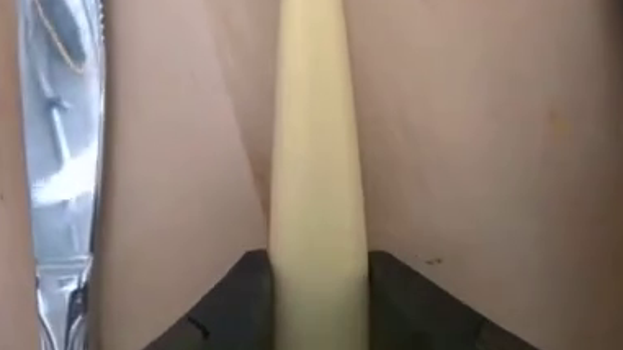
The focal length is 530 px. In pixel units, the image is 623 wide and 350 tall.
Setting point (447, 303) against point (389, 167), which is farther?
point (389, 167)

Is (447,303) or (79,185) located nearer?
(447,303)

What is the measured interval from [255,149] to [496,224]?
0.049 m

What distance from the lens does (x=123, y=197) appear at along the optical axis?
108 mm

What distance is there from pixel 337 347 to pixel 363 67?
5.4cm

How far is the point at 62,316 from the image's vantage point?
0.346ft

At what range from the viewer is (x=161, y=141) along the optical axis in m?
0.108

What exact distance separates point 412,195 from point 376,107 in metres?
0.019

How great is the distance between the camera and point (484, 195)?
0.105m

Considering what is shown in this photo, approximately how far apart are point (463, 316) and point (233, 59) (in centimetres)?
6.5

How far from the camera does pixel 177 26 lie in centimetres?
10.8

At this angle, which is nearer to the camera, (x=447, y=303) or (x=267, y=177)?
(x=447, y=303)

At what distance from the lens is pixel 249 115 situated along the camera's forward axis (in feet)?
0.351

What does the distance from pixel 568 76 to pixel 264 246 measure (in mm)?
68

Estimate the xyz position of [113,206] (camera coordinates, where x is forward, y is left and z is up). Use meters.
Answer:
(0.108, 0.041, -0.007)

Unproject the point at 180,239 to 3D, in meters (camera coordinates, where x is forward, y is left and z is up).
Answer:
(0.107, 0.027, -0.013)

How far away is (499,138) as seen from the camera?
0.347 feet

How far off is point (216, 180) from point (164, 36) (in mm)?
32

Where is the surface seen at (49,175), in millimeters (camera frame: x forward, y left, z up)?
(105, 54, 0)

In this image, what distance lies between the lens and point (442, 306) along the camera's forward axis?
8.1 centimetres

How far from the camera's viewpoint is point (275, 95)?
10.3cm
